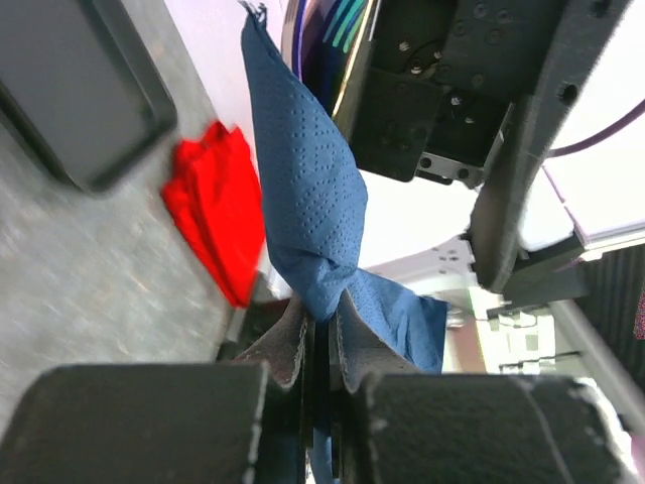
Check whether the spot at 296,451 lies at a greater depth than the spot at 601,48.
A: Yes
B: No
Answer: B
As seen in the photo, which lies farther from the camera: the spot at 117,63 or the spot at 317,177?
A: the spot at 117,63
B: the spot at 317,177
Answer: A
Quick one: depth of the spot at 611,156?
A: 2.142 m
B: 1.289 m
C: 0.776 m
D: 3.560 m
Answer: C
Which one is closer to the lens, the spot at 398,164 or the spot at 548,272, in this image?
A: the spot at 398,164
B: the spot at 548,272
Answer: A
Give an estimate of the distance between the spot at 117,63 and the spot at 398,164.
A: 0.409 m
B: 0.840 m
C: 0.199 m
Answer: A
